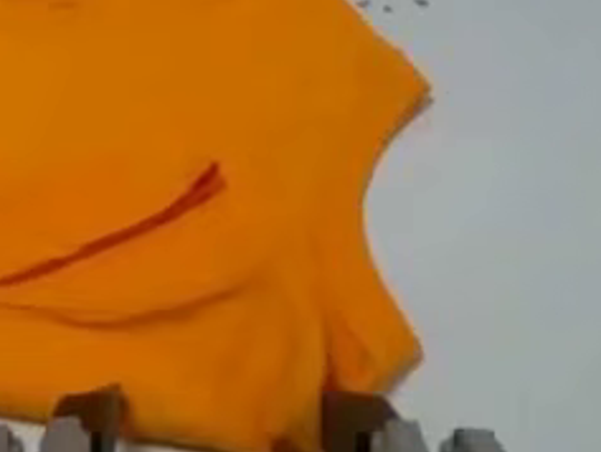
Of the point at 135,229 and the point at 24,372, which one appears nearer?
the point at 24,372

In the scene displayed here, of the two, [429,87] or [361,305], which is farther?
[429,87]

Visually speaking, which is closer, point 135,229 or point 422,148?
point 135,229

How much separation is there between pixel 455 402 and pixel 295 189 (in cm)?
10.6

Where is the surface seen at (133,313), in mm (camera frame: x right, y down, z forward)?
(-54, 28, 263)

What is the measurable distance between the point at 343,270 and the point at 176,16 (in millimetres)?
219

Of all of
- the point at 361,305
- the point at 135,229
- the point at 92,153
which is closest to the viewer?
the point at 361,305

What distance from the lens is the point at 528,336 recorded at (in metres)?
0.259

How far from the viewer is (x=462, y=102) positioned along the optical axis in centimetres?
36.2

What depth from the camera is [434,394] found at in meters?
0.243

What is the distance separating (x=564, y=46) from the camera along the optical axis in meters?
0.393

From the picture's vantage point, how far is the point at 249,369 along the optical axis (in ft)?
0.797

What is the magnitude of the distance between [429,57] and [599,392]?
198 millimetres

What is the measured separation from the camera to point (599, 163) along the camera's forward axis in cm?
32.4

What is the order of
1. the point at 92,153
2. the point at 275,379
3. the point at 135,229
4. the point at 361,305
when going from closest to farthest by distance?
the point at 275,379, the point at 361,305, the point at 135,229, the point at 92,153

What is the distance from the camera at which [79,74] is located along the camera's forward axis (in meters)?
0.397

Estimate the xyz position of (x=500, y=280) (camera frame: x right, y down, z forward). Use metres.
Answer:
(0.063, 0.017, 0.278)

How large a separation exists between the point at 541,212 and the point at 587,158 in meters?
0.038

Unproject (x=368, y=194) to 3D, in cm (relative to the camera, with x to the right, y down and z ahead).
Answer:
(2.4, -1.2, 31.6)

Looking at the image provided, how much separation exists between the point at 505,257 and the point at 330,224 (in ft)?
0.193

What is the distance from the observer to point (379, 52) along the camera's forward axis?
1.270ft

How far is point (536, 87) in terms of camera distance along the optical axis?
36.9 cm

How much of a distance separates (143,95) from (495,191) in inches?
6.42
